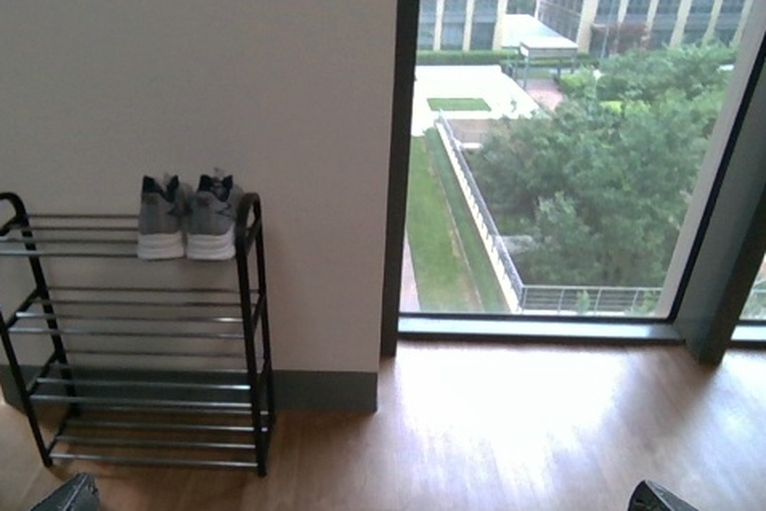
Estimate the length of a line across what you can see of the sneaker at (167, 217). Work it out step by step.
Real size ≈ 6.9 cm
Opposite edges: (140, 217), (183, 217)
Size in pixels = 183 - 140 = 43 px
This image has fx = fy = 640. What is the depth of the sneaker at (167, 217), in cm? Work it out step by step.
Depth = focal length * real size / size in pixels = 640 * 6.9 / 43 = 102.7 cm
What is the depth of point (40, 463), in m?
1.30
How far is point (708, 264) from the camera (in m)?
1.57
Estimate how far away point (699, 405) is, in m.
1.46
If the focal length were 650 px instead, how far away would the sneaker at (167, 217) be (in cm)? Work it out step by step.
Depth = focal length * real size / size in pixels = 650 * 6.9 / 43 = 104.3 cm
